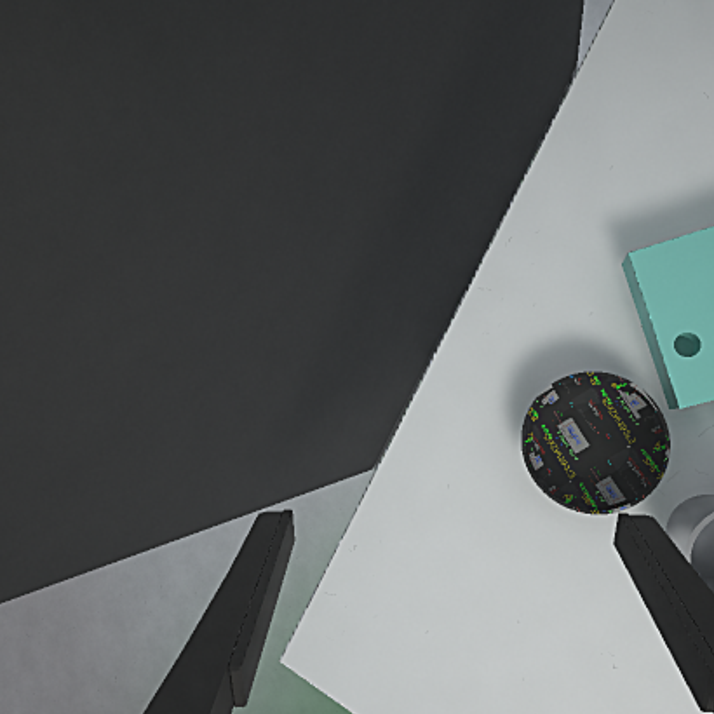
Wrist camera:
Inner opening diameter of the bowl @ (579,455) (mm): 104
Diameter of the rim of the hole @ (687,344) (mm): 19
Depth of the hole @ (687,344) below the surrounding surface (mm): 21
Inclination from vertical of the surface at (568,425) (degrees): 90
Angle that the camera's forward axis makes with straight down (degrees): 19
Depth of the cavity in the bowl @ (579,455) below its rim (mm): 28
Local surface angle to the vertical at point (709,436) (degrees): 90
